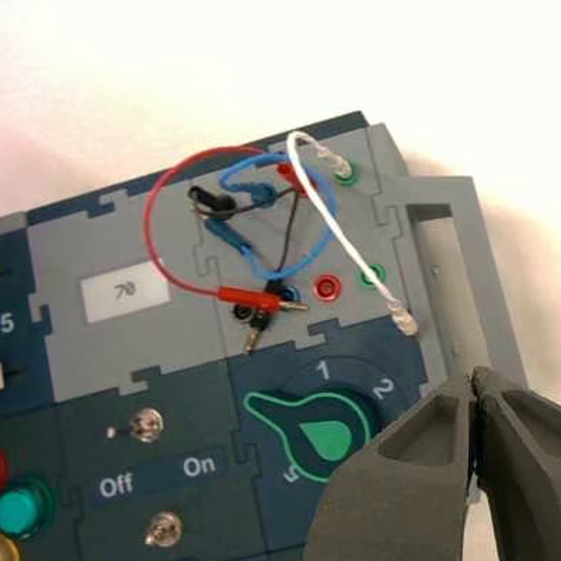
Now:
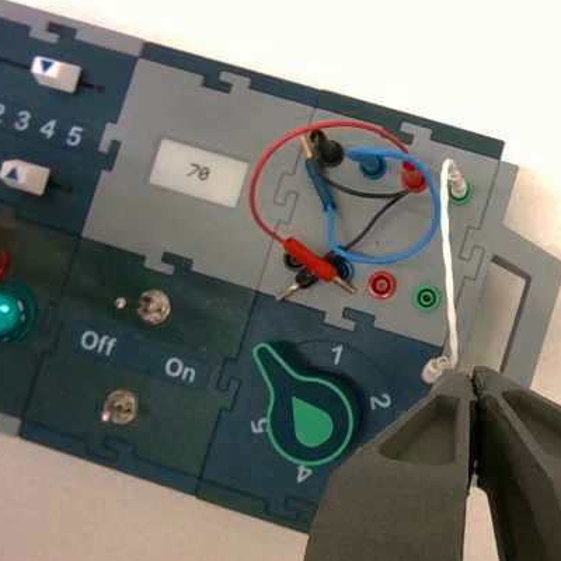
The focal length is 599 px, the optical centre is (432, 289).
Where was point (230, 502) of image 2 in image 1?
out of view
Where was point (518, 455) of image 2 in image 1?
on the gripper
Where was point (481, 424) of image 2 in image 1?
on the gripper
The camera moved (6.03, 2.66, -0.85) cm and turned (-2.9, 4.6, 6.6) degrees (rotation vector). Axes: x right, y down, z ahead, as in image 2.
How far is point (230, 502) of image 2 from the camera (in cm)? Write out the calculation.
Match in image 1: out of view, so can't triangulate
Estimated depth ~ 30.3 cm
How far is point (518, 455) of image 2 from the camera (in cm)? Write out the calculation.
Match in image 1: it moves with the camera, so can't triangulate
Estimated depth ~ 9.6 cm
